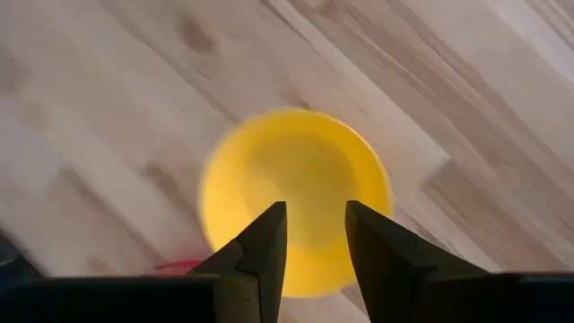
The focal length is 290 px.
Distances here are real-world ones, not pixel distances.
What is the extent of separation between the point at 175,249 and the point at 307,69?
188 mm

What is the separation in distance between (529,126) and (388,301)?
0.697ft

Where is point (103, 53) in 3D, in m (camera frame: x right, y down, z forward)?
(-0.158, -0.091, 0.238)

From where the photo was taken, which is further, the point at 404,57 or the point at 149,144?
the point at 149,144

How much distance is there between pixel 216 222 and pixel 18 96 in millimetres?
222

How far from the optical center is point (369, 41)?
215 mm

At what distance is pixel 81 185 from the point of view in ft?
0.830

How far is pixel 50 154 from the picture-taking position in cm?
25.3

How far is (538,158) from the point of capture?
211 millimetres

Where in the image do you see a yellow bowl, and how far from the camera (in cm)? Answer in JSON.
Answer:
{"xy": [296, 194], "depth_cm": 22.8}

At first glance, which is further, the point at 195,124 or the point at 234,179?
the point at 195,124

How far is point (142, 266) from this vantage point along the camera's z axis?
256 millimetres

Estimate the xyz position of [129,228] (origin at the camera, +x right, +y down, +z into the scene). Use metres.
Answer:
(-0.144, 0.057, 0.253)

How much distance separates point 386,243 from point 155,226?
23.2 centimetres

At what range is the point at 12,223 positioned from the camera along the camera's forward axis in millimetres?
265

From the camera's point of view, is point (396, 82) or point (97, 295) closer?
point (97, 295)

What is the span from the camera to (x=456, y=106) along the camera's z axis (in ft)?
0.699

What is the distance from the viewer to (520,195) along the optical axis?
0.215 meters
